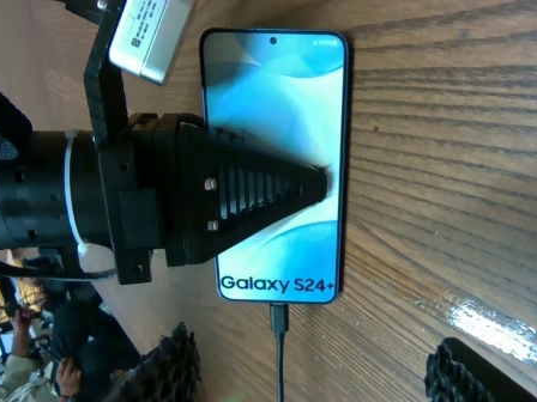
- TCP correction for the phone: 2.8 cm to the left; 5.4 cm up
- TCP to the phone along tool axis: 14.4 cm
